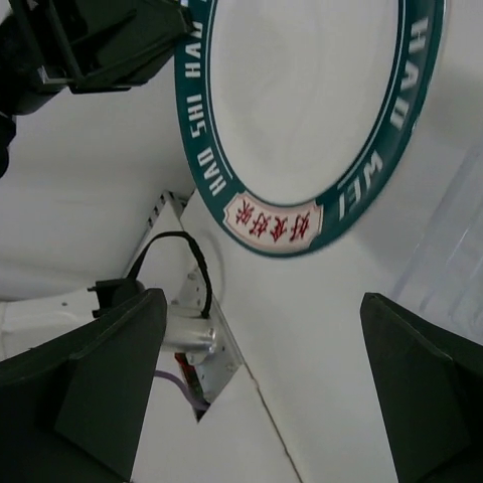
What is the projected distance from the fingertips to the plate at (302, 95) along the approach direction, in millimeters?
94 mm

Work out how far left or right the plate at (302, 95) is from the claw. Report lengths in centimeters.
2.0 cm right

